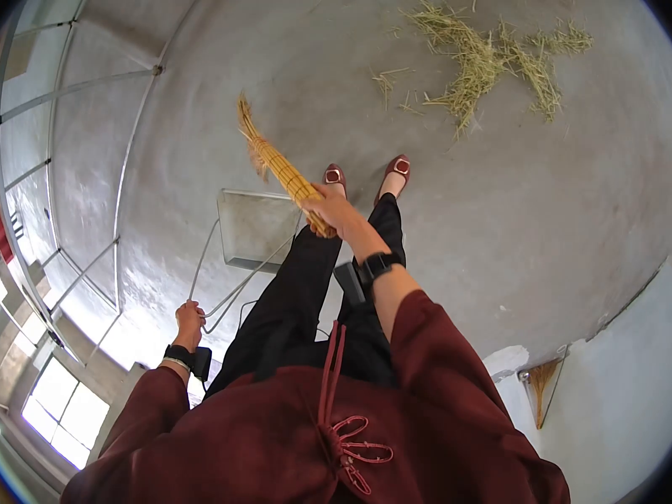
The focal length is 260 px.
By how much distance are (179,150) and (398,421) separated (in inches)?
48.99

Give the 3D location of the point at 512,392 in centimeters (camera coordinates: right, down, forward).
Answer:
(162.3, 130.3, 169.4)

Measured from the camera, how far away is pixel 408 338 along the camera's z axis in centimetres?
30.8

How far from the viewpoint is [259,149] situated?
61.8 cm

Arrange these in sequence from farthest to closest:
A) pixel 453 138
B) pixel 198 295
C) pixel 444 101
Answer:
1. pixel 198 295
2. pixel 453 138
3. pixel 444 101

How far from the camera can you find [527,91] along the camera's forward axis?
2.100 feet

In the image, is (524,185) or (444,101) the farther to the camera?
(524,185)

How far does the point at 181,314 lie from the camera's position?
0.502 m

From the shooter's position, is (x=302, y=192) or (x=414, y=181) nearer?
(x=302, y=192)

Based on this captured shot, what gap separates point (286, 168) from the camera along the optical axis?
0.537 metres

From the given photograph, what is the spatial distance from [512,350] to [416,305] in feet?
6.166

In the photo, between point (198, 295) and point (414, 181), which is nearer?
point (414, 181)

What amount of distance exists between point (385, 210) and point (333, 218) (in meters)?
0.442

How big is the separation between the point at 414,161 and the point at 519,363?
1972 millimetres

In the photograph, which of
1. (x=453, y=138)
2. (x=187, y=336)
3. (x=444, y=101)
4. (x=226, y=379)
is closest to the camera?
(x=226, y=379)

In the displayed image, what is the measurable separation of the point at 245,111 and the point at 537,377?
110.64 inches

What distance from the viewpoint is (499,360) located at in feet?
5.430

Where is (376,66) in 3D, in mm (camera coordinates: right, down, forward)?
(139, -623, 701)

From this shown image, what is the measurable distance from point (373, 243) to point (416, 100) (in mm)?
666

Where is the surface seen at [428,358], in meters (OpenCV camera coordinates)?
(0.110, 0.127, 0.276)

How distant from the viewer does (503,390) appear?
171.9 cm

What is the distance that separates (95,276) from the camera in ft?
5.474

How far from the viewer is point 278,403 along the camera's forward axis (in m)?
0.198
